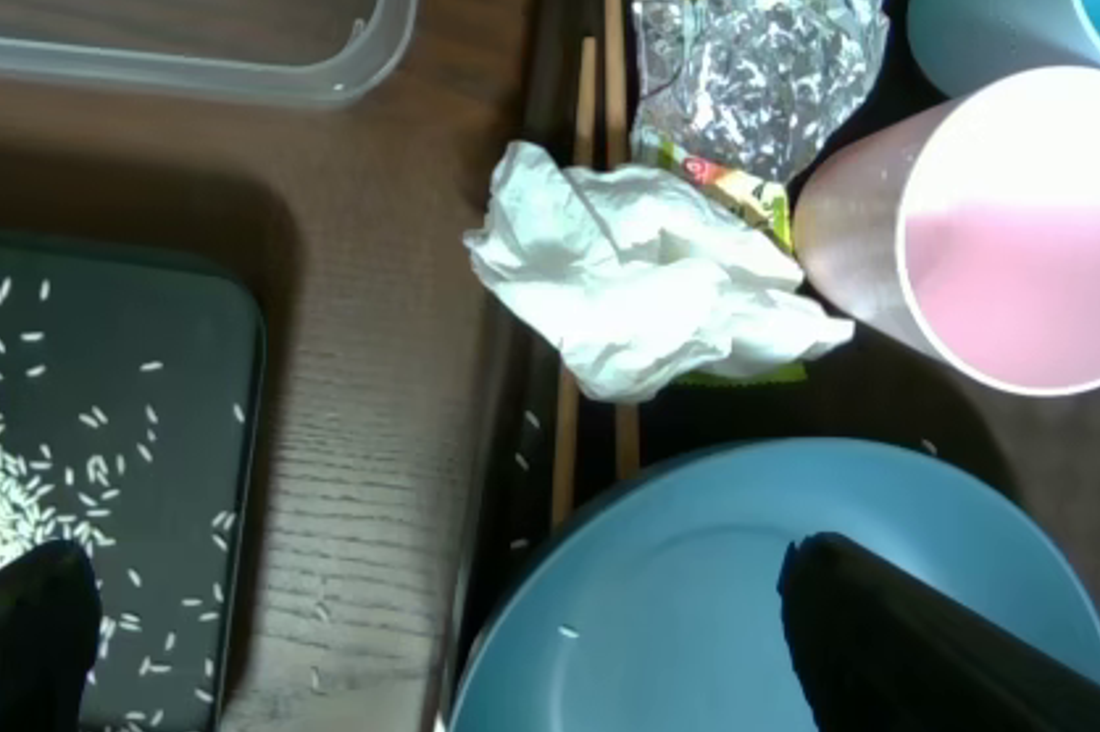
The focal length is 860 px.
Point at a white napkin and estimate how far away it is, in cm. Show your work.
Location: (632, 269)
Edge pixels: (514, 143), (737, 378)
Apparent size = sqrt((737 - 514)**2 + (378 - 143)**2) = 324 px
Real size ~ 9.8 cm
Depth = focal length * real size / apparent size = 860 * 9.8 / 324 = 26.0 cm
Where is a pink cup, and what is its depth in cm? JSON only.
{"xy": [1006, 225], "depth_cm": 24.4}
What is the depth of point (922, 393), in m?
0.284
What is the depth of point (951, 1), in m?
0.247
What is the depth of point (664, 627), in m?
0.286
